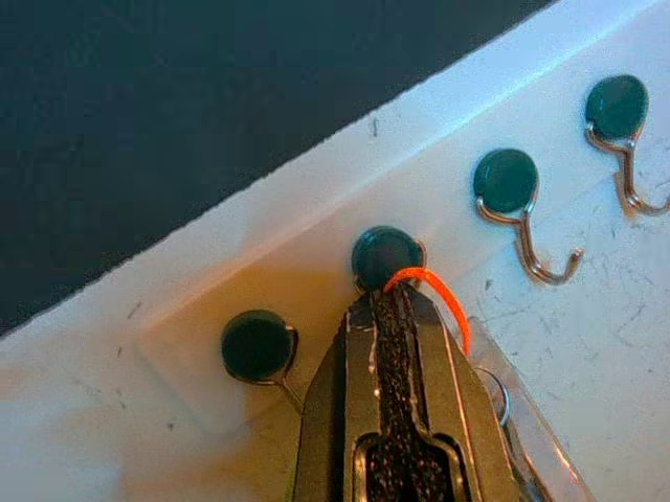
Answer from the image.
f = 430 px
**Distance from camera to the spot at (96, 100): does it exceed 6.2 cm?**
yes

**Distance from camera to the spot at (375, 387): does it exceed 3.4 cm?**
yes

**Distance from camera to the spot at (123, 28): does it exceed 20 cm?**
no

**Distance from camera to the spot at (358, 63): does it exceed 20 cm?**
no

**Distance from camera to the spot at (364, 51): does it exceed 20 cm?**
no

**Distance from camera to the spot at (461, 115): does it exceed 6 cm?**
yes

